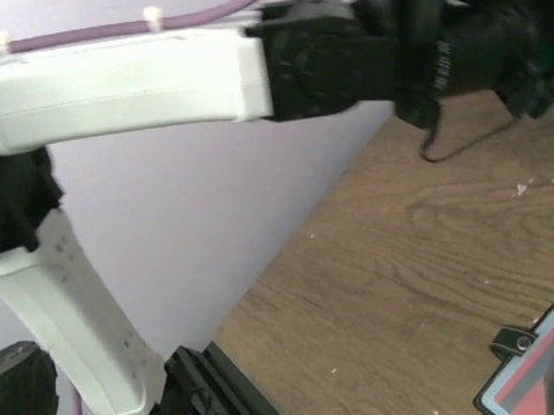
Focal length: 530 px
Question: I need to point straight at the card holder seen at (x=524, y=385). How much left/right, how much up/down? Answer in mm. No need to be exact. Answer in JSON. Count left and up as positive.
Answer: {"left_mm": -163, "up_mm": -217}

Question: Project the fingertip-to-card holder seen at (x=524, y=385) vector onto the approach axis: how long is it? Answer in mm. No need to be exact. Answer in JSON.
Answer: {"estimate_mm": 212}

